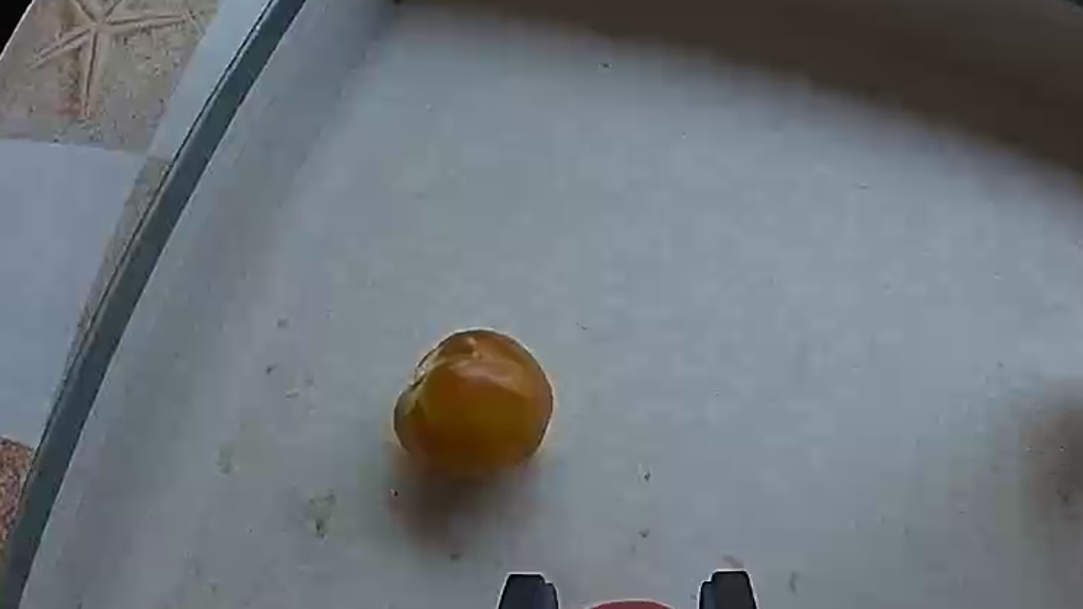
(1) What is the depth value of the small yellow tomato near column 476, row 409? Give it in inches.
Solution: 4.9 inches
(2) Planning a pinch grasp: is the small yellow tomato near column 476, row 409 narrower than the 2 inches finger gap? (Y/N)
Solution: Y
